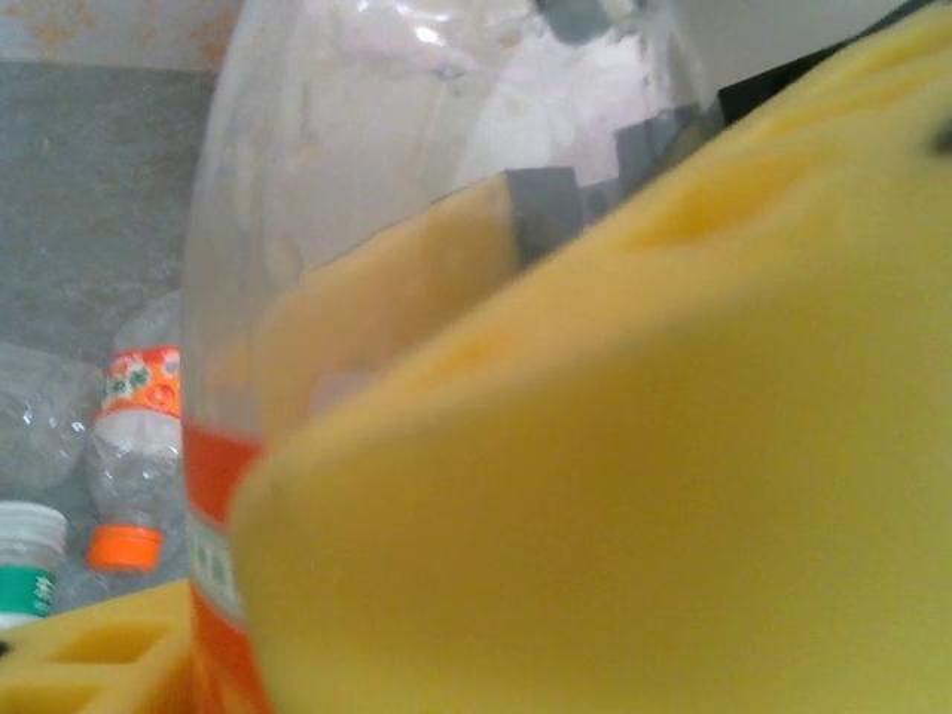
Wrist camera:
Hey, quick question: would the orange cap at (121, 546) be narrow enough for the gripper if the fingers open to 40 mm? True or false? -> True
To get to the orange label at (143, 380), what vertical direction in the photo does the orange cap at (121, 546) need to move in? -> Up
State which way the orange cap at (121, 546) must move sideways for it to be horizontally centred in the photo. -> Right
